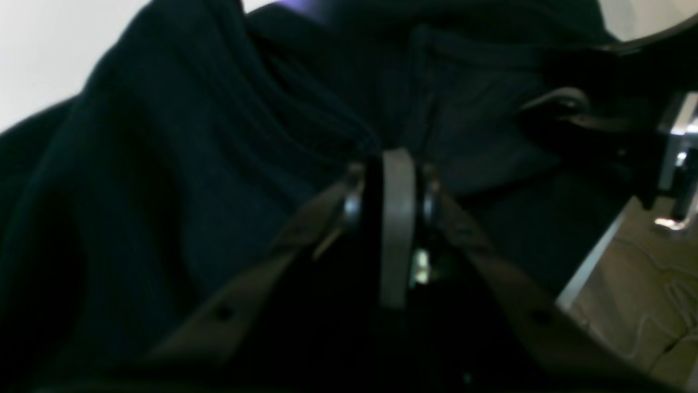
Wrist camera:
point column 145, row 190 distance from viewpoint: 6 in
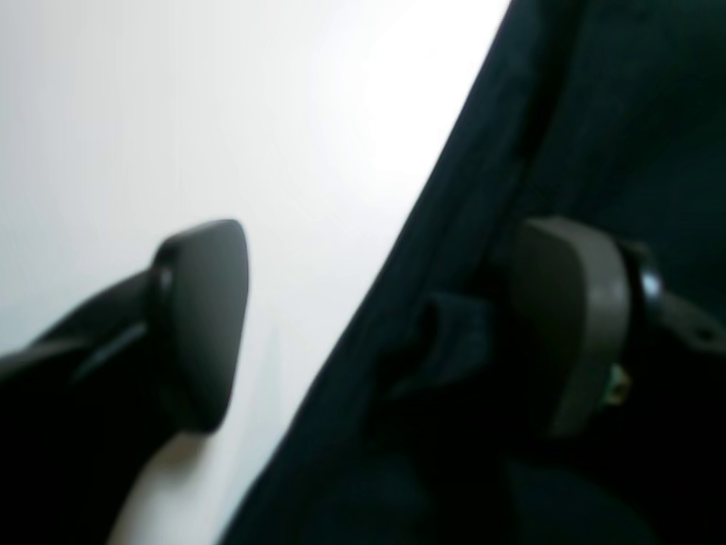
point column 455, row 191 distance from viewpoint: 5 in
